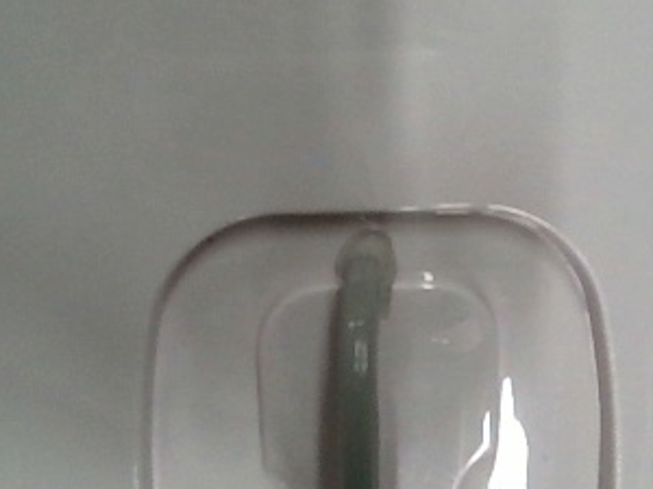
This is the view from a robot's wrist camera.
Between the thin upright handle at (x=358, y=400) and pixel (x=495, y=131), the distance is 67 mm.
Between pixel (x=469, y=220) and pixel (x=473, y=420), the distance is 48 mm.
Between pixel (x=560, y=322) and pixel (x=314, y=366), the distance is 57 mm.
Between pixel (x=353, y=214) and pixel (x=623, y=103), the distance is 63 mm.
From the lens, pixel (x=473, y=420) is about 195 mm away.
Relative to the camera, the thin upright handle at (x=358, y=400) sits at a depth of 188 mm.
